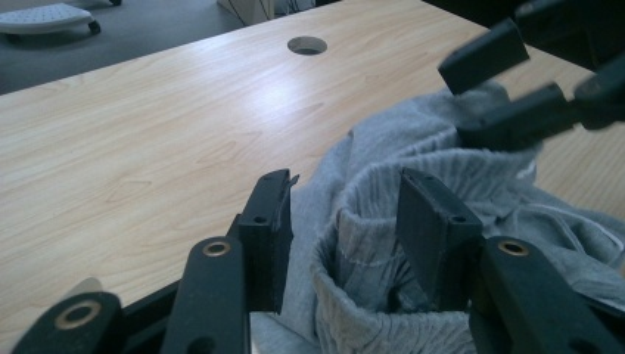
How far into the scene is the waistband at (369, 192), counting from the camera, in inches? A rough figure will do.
5 in from the camera.
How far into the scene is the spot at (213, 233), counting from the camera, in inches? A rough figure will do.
9 in from the camera.
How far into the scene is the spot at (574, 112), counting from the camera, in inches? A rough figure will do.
5 in from the camera.
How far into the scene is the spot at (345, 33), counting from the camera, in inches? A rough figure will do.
17 in from the camera.
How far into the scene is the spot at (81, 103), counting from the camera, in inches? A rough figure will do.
12 in from the camera.
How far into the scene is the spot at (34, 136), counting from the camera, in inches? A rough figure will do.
11 in from the camera.
